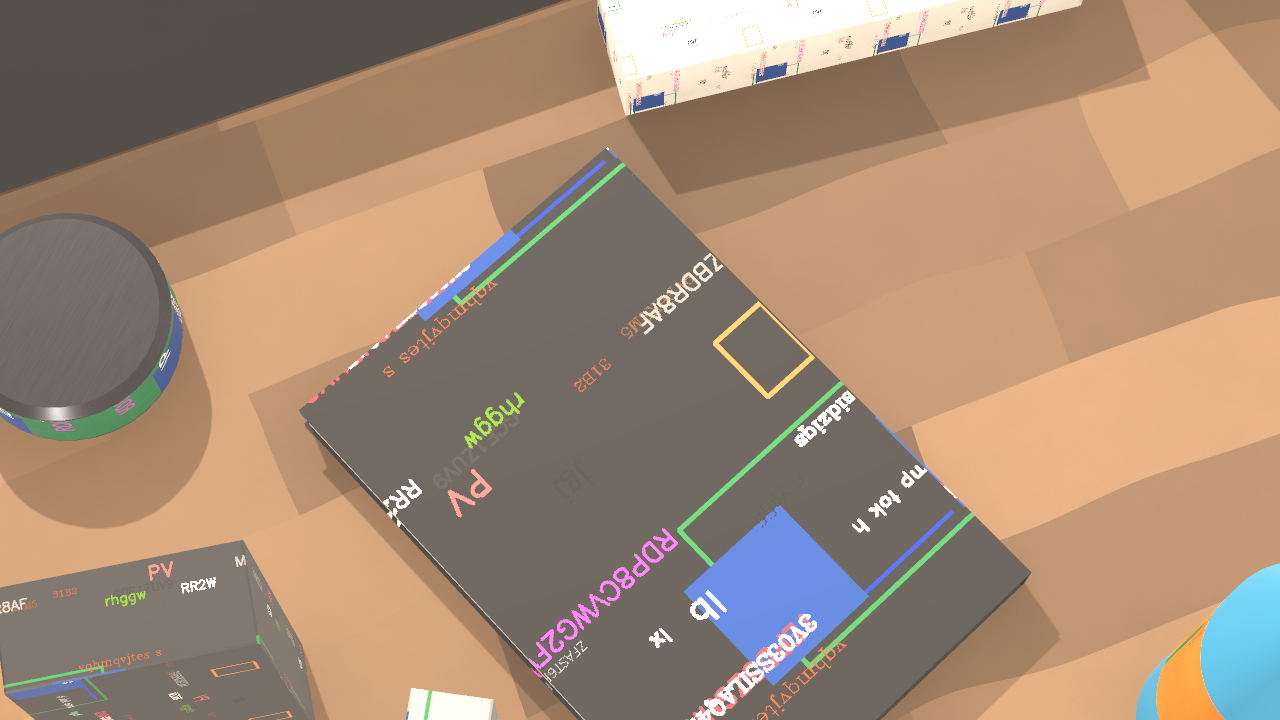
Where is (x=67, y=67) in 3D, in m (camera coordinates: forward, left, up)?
(1.251, 0.276, 0.141)

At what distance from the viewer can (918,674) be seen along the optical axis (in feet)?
3.193

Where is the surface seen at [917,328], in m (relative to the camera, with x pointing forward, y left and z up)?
(1.036, -0.111, 0.013)

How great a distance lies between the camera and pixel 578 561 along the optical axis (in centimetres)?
98.6

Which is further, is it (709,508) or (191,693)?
(709,508)

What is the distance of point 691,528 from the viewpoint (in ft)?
3.248

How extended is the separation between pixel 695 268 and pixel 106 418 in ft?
0.774

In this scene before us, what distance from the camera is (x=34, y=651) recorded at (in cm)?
82.2

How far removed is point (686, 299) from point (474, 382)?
8.9cm

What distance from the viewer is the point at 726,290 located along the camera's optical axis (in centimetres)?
102.0

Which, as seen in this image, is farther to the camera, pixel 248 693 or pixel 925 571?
pixel 925 571

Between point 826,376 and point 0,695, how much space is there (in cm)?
88.8

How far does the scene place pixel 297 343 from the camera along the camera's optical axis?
1031 mm

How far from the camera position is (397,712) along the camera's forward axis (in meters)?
0.986

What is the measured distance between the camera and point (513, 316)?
101.6 cm

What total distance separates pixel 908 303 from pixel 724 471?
0.108 metres

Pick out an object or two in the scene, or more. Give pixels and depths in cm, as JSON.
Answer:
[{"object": "book", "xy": [658, 478], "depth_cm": 99.6}]

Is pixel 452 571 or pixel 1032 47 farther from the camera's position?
pixel 1032 47
